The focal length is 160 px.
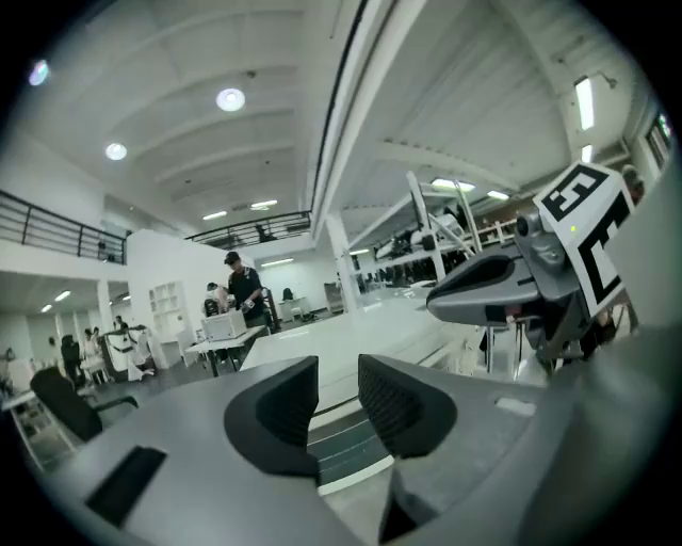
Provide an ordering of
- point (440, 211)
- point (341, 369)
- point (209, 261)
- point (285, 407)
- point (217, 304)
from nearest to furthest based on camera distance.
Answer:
point (285, 407)
point (341, 369)
point (440, 211)
point (217, 304)
point (209, 261)

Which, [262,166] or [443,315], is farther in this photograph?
[262,166]

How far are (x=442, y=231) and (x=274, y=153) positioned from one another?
18.295ft

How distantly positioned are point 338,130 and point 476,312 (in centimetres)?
206.1

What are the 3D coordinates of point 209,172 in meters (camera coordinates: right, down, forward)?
(-4.297, -3.383, 3.897)

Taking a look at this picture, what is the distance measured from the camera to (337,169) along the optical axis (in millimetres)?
1899

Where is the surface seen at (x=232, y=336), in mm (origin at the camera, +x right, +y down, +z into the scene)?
(-1084, 633, 1401)

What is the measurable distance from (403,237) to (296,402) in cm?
155.7

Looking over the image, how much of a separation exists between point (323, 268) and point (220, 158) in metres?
5.07

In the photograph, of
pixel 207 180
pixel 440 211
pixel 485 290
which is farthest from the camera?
pixel 207 180

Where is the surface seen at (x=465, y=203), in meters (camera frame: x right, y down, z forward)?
(1.055, -0.599, 1.081)

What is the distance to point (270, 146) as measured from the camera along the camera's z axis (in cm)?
392.1

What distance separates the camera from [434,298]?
15.4 centimetres

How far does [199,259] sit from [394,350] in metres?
4.33

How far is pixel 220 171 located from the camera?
406.0cm

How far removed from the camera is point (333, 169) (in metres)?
2.03

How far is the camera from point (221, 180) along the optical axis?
4.46 meters

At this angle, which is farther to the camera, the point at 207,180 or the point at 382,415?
the point at 207,180

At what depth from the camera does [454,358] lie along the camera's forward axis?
240 millimetres

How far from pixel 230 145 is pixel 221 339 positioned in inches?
203.50

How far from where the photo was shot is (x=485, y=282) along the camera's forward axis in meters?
0.13

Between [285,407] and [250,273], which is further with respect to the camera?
[250,273]

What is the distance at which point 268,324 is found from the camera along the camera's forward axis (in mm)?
2136
